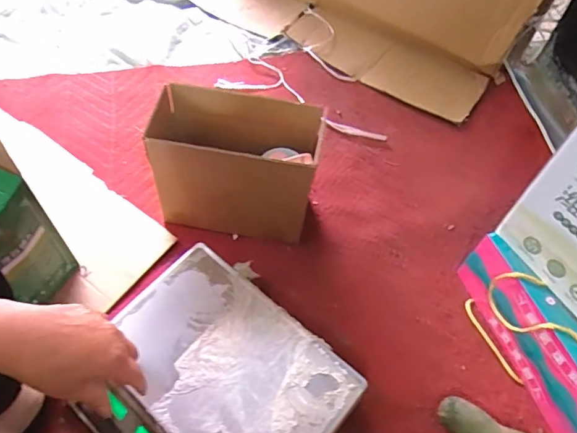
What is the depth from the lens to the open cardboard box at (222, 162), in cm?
84.8
